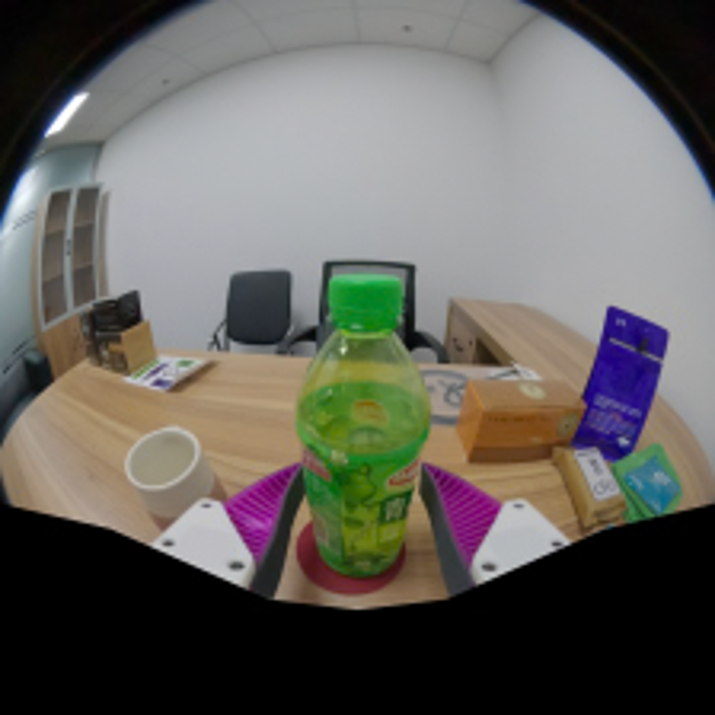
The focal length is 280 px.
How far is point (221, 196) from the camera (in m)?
1.354
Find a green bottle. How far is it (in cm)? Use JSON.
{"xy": [362, 448], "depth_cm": 10.1}
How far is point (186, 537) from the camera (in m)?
0.062
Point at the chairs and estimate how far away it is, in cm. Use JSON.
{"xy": [256, 311], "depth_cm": 133.2}
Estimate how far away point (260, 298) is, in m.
1.322
